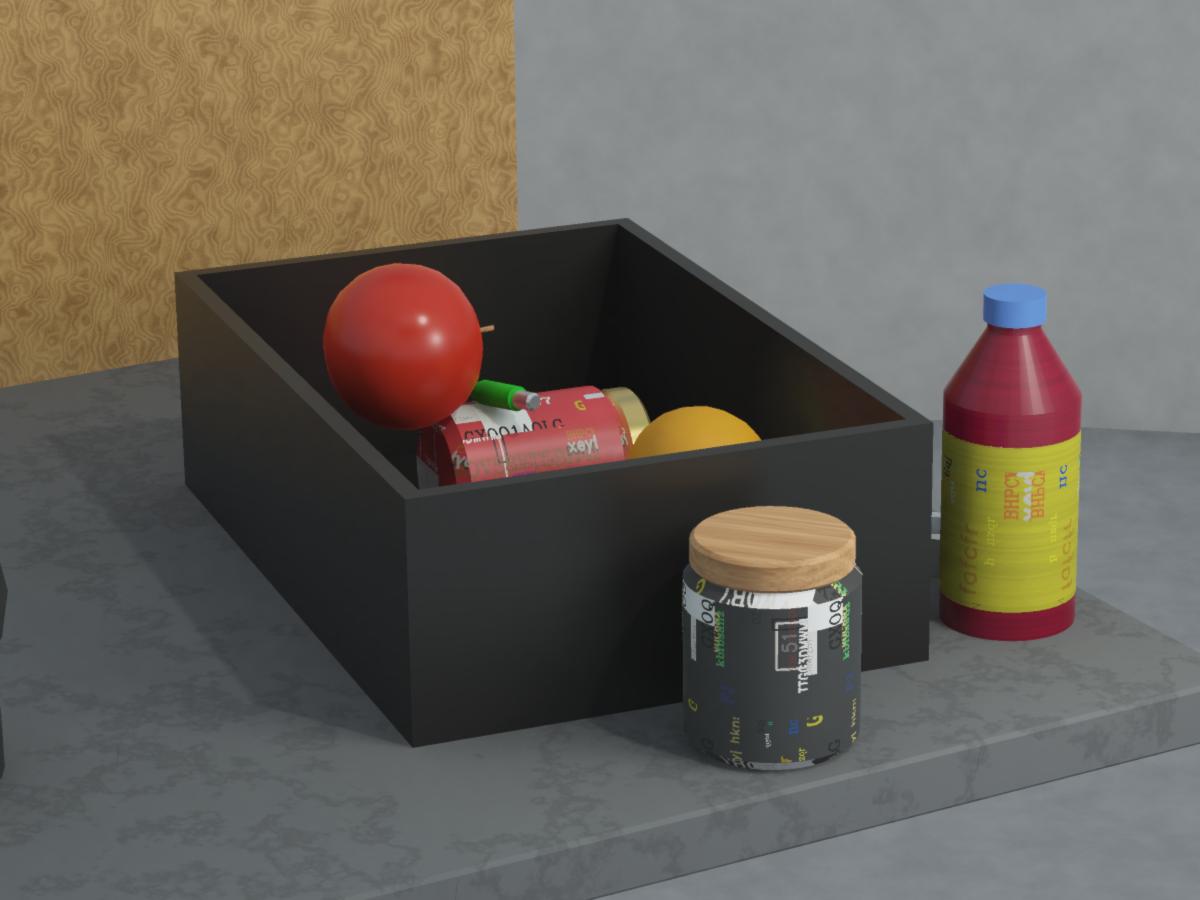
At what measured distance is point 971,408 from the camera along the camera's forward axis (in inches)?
69.73

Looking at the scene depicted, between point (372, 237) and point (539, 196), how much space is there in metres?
2.076

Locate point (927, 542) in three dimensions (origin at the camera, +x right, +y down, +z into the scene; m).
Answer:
(0.154, 0.044, 1.759)

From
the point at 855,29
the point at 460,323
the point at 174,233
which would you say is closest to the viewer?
the point at 460,323

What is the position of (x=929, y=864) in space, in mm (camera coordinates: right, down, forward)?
(289, 363, 3273)

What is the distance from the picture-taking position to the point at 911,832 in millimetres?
3335

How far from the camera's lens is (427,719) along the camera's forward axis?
1689 millimetres

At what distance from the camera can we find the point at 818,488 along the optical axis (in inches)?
68.03

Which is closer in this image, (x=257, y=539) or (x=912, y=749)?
(x=912, y=749)

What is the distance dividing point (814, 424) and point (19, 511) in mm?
441

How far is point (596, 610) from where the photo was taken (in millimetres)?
1704

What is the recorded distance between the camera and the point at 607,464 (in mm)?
1691

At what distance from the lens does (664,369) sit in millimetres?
2026

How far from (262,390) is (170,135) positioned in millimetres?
433

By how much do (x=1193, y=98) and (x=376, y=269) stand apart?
2.492 metres

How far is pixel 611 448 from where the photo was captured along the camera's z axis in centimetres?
189.8

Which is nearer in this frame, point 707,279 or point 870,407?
point 870,407
